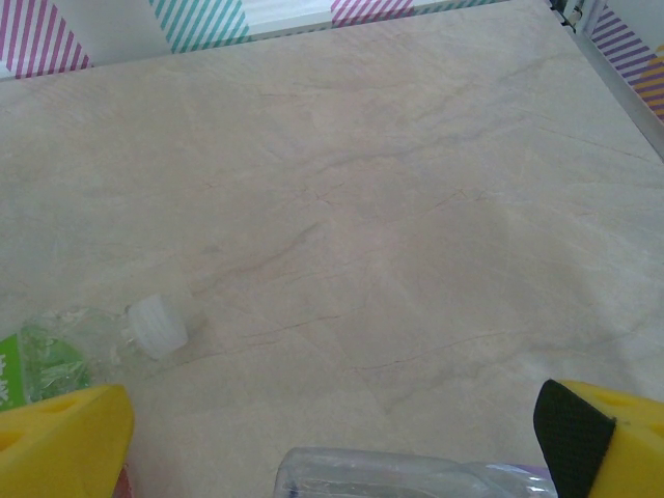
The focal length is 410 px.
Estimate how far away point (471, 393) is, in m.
0.21
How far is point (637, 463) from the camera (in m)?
0.07
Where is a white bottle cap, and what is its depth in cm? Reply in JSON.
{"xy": [158, 329], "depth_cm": 20.6}
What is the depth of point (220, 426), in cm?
21.5
